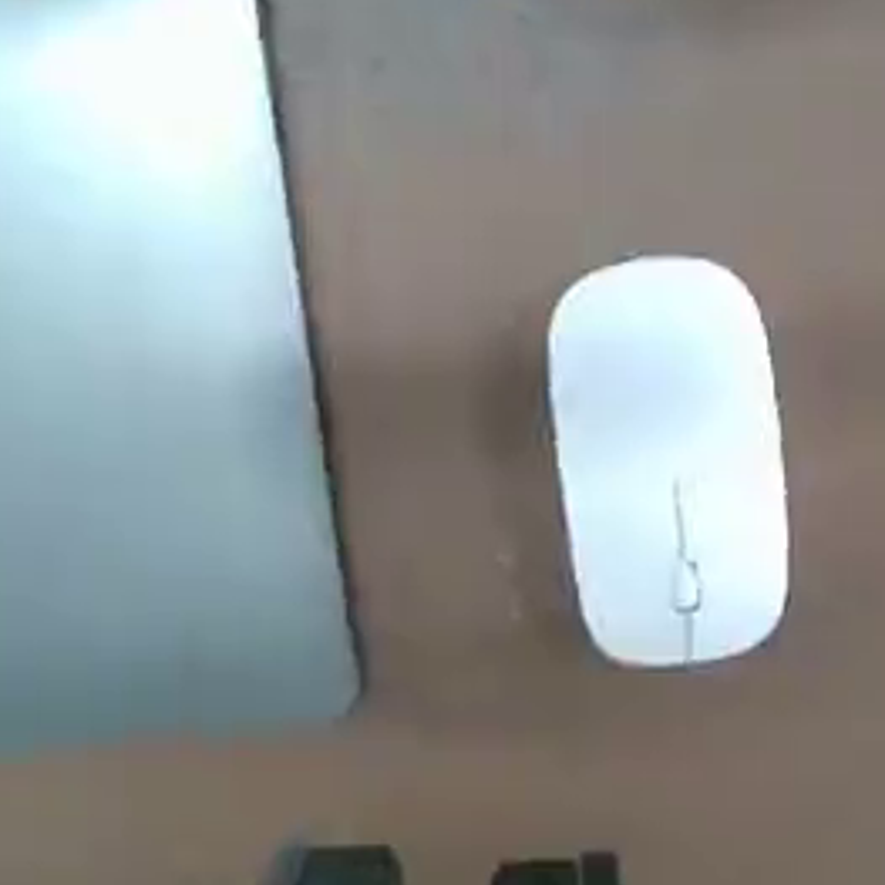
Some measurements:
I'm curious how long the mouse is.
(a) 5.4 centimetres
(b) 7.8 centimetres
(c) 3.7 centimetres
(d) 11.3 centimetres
(d)
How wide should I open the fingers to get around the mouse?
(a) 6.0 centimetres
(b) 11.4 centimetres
(a)
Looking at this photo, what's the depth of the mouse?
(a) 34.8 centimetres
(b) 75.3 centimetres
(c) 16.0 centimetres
(a)
